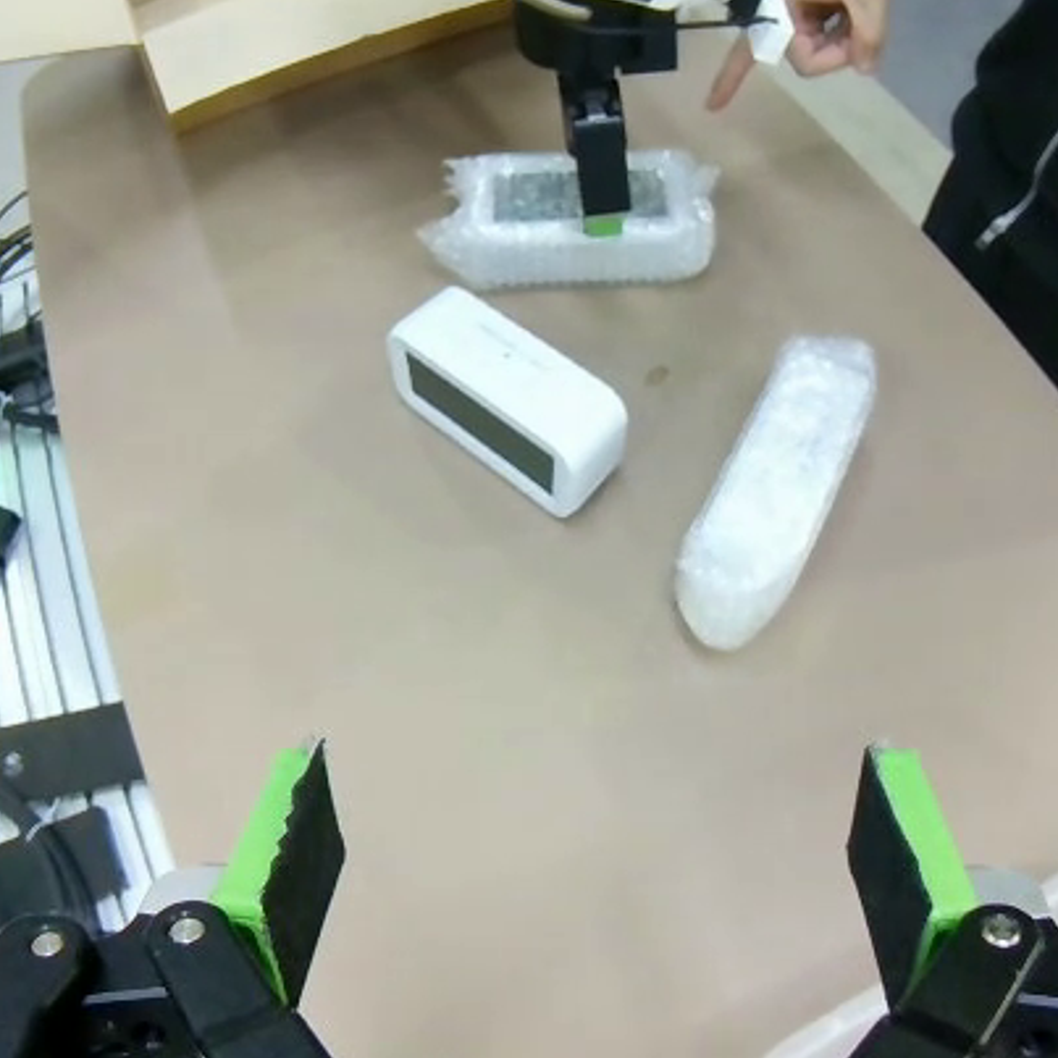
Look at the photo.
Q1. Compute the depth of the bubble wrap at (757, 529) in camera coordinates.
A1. It's 0.431 m away.

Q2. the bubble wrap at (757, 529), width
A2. Around 0.054 m, I'd say.

